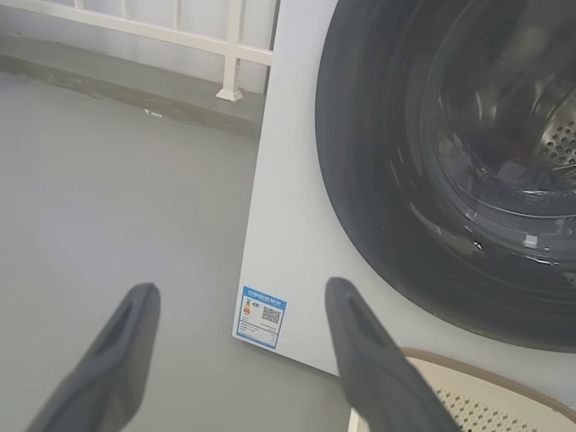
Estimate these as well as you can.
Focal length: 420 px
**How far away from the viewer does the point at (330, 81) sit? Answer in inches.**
14.8

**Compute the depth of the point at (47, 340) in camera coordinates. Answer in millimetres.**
603

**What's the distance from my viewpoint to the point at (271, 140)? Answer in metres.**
0.449

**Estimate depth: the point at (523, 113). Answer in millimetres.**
402

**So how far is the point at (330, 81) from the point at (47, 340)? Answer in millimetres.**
559

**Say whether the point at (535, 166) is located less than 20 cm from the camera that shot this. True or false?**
False

